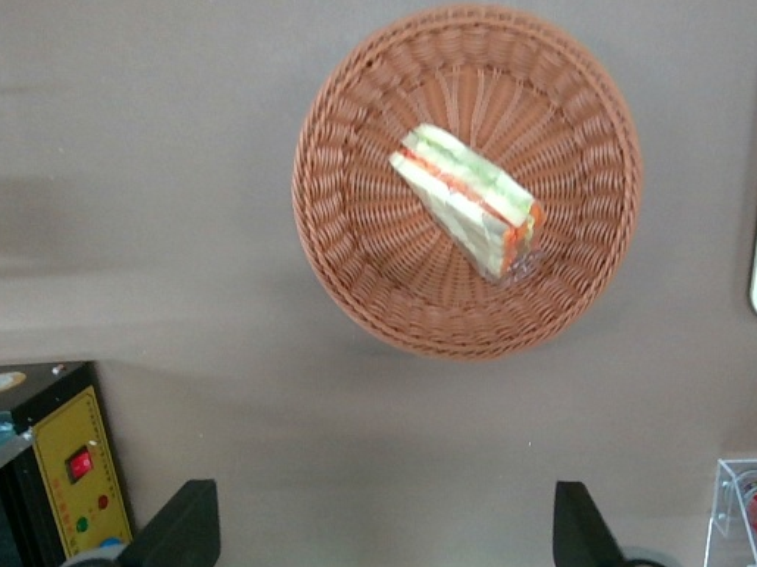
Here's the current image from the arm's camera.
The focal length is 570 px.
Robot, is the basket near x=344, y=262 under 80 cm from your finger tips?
Yes
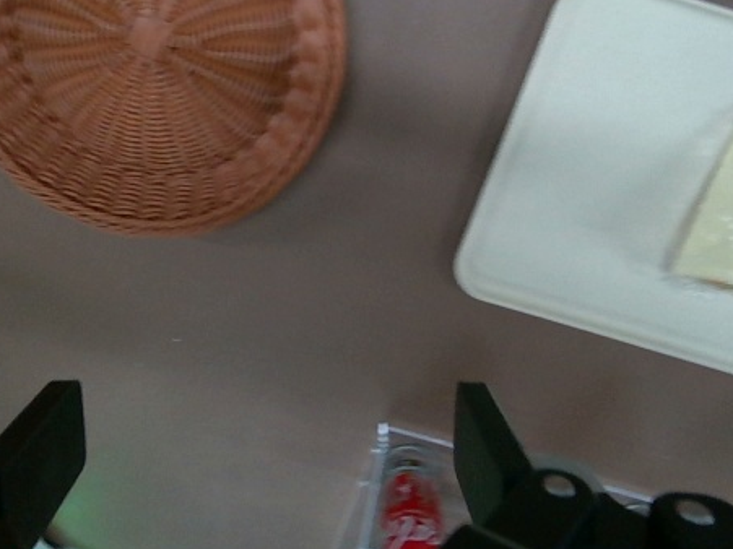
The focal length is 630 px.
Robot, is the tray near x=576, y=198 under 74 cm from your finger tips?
Yes
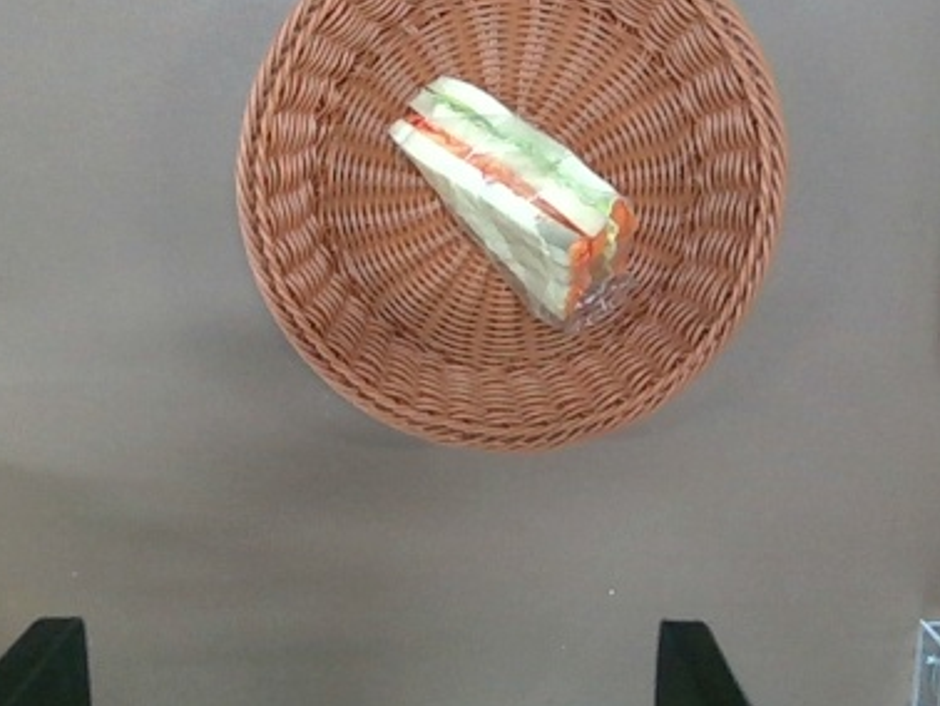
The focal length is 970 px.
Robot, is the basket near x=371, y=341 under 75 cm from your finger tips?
Yes
